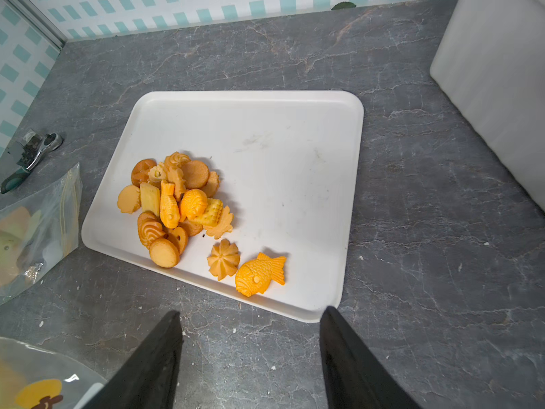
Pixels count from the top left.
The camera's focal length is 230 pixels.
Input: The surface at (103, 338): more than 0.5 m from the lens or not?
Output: No.
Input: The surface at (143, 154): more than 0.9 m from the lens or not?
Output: No.
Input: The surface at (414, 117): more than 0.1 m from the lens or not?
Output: Yes.
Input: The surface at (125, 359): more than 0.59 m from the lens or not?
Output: No.
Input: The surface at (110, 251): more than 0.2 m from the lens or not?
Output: Yes.
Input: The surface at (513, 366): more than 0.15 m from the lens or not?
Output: Yes.
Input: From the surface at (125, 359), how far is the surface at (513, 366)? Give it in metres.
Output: 0.393 m.
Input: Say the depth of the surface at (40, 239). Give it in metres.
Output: 0.341 m.
